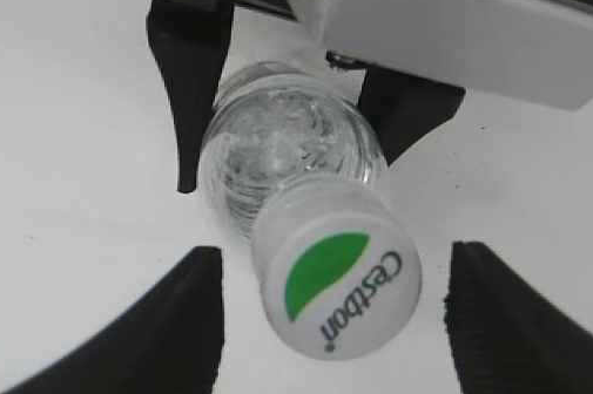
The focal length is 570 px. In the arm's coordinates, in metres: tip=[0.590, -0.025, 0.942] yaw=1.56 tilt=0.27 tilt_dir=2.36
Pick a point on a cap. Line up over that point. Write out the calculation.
Cap: at (338, 284)
Going straight down, the gripper lands at: (340, 289)
Error right in the image ~ -0.001 m
Error up in the image ~ 0.003 m
Image right, in the arm's axes = (cos(yaw), sin(yaw)) = (cos(1.56), sin(1.56)) = (0.011, 1.000)
Image up, in the arm's axes = (-sin(yaw), cos(yaw)) = (-1.000, 0.011)
Move = error right * image right + error up * image up = -0.001 * (0.011, 1.000) + 0.003 * (-1.000, 0.011) = (-0.003, -0.001) m
Goal = tip + move = (0.590, -0.025) + (-0.003, -0.001) = (0.587, -0.026) m
Length of the move = sqrt((-0.003)**2 + (-0.001)**2) = 0.003 m
Already lined up (within 0.02 m)? 0.003 < 0.02, so yes
